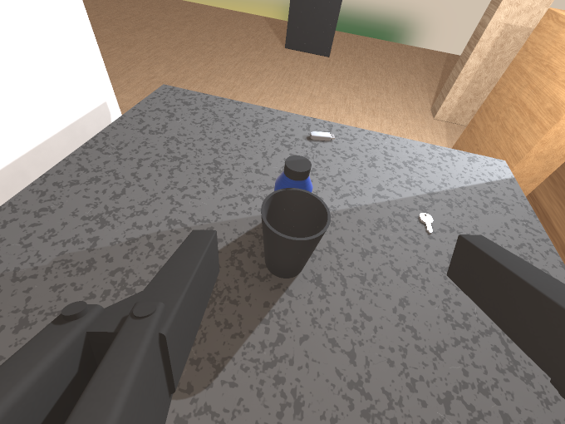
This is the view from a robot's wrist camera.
How much distance separates the camera from the plug at column 321, row 135?
A: 330 millimetres B: 1363 millimetres C: 849 millimetres D: 529 millimetres
D
How far off is the key at column 427, row 221 from the cup at column 292, row 221?
A: 227 millimetres B: 654 millimetres C: 386 millimetres
A
depth of the spot at column 562, row 253 relative to the key at column 427, row 221, how much more
A: 46 millimetres B: 97 millimetres
B
Tell me the distance from the viewpoint to the cup at column 292, row 221.
A: 323 millimetres B: 201 millimetres
A
